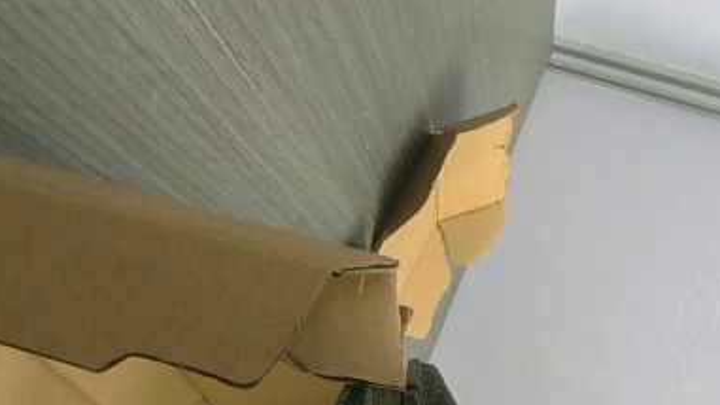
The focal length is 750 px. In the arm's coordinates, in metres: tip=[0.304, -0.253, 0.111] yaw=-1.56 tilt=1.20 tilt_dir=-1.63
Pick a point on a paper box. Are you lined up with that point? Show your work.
Paper box: at (448, 214)
Spot straight below the gripper: (2, 243)
Offset right in the picture ≈ 0.276 m
Offset up in the picture ≈ -0.269 m (measured parallel to the ground, though from here the point appears above the landing spot)
Picture right, in the arm's axes = (cos(yaw), sin(yaw)) = (cos(-1.56), sin(-1.56)) = (0.011, -1.000)
Picture up, in the arm's axes = (-sin(yaw), cos(yaw)) = (1.000, 0.011)
Move = offset right * picture right + offset up * picture up = 0.276 * (0.011, -1.000) + (-0.269) * (1.000, 0.011) = (-0.266, -0.279) m
New position = tip + move = (0.304, -0.253) + (-0.266, -0.279) = (0.038, -0.532) m
Distance to move = sqrt((-0.266)^2 + (-0.279)^2) = 0.385 m
Lined up (within 0.02 m)? 0.385 >= 0.02, so no
